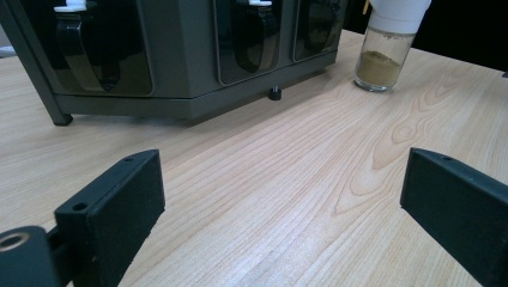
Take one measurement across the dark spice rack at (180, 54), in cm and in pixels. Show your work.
Real size ≈ 37.8 cm
Edges: (20, 62), (334, 62)
Apparent size = 334 - 20 = 314 px
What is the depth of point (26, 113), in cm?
26.9
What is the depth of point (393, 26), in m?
0.33
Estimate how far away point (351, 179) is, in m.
0.23
